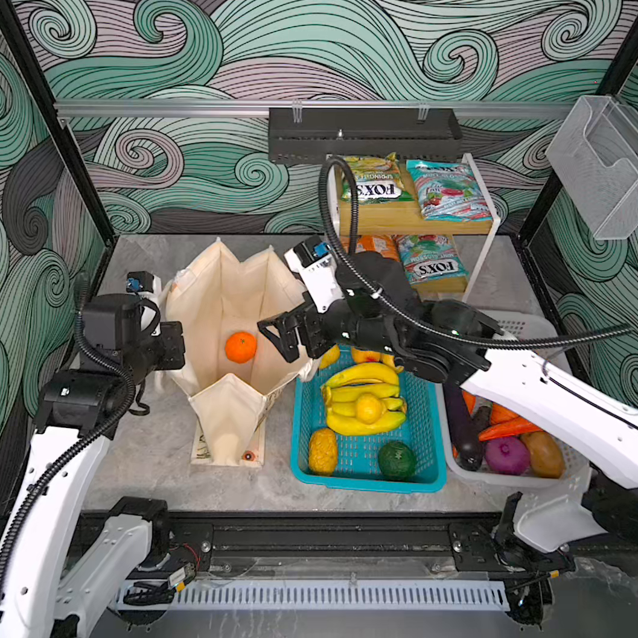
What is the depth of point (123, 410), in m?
0.467
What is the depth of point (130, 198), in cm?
118.1
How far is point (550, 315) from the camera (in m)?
1.126
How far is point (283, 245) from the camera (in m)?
1.312
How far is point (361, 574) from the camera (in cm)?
72.8
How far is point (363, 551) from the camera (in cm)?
76.1
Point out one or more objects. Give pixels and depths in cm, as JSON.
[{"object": "green avocado", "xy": [396, 460], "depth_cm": 79.2}, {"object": "teal red candy bag", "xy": [450, 192], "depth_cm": 79.0}, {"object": "purple red onion", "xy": [510, 456], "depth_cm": 79.0}, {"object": "white slotted cable duct", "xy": [156, 596], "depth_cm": 73.3}, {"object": "yellow textured pineapple fruit", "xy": [323, 448], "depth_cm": 81.2}]
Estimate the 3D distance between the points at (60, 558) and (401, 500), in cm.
58.6
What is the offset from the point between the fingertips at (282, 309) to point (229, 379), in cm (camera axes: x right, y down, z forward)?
-7.9, 10.5, 1.0
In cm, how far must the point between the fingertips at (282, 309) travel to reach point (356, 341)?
15.8
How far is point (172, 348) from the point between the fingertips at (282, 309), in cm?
16.8
